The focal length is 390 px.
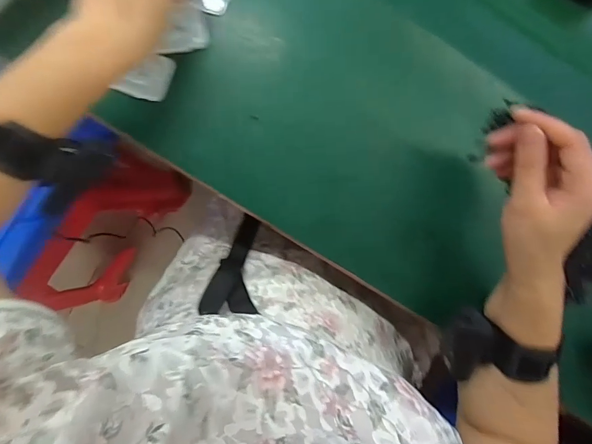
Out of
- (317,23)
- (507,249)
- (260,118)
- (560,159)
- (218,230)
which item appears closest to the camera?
(560,159)

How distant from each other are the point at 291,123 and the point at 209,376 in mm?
320

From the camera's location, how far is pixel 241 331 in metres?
0.257

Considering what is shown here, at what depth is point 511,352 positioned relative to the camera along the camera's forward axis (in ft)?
1.095

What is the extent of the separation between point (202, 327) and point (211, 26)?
329 mm

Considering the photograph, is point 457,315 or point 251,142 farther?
point 251,142

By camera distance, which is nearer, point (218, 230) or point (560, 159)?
point (560, 159)

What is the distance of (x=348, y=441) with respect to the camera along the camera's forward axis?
0.769 ft

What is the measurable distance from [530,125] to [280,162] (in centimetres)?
26.7

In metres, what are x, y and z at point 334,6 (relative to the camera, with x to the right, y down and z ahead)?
(0.041, -0.230, 0.401)

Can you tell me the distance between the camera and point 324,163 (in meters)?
0.458

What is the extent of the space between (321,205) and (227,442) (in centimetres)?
30.1

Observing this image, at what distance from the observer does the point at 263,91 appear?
0.447 m

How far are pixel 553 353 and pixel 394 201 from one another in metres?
0.194

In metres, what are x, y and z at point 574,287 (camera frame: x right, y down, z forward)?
(0.281, 0.065, 0.397)

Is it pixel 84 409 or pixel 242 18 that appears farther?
pixel 242 18

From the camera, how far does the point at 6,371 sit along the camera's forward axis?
0.178 m

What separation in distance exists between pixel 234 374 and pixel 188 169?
0.932 feet

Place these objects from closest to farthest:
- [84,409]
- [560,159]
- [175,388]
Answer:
[84,409]
[175,388]
[560,159]

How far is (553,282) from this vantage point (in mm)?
304

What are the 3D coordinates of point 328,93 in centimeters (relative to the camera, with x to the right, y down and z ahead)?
(3.7, -14.9, 43.7)

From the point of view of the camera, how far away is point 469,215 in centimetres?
38.5

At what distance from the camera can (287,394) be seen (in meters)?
0.243
